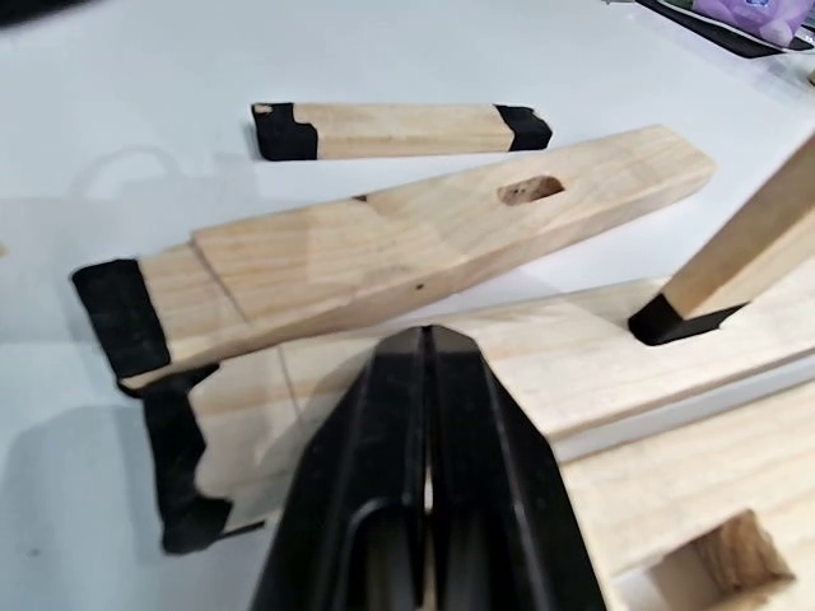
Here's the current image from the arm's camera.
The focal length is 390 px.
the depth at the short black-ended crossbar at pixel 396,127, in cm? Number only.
16.8
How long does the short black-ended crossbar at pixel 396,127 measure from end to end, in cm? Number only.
13.7
